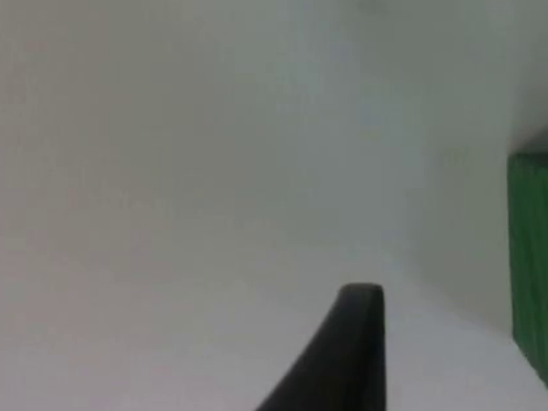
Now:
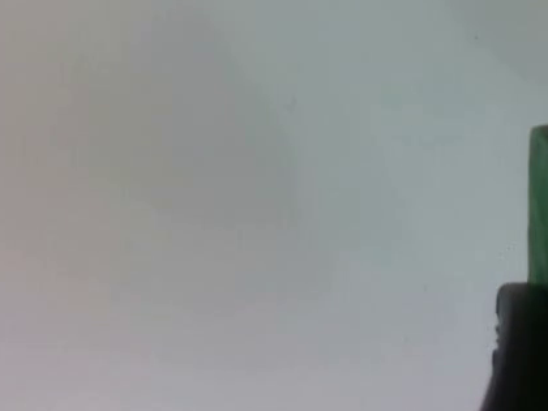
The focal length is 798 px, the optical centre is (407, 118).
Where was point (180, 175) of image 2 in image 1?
[207, 132]
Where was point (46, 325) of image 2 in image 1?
[28, 378]
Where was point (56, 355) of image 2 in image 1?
out of view
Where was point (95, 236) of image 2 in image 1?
[86, 239]
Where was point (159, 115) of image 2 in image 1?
[162, 37]
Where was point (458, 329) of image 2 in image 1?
out of view
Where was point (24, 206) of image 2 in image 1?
out of view
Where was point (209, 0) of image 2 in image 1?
out of view
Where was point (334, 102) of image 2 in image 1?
out of view
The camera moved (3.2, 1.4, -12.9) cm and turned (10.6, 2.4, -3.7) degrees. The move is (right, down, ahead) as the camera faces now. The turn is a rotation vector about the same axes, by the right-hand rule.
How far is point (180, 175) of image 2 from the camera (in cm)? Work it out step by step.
Same point in image 1: (207, 132)
Lens distortion: small
Without the rotation = (207, 132) rotated by (-10.6, -2.4, 3.7) degrees = (161, 268)
Parallax in y = 268 - 175 = 93 px
Pixels from centre = 268 - 118 = 150 px
Depth = (focal length · move down - pixels from centre · move ahead) / parallax = (798 · 1.4 - 150 · (-12.9)) / 93 = (1117.2 - (-1935)) / 93 = 3052.2 / 93 = 32.8 cm
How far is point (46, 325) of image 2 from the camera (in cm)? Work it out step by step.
Same point in image 1: (28, 378)
Lens distortion: too large to triangulate
Estimated depth ≈ 31.1 cm
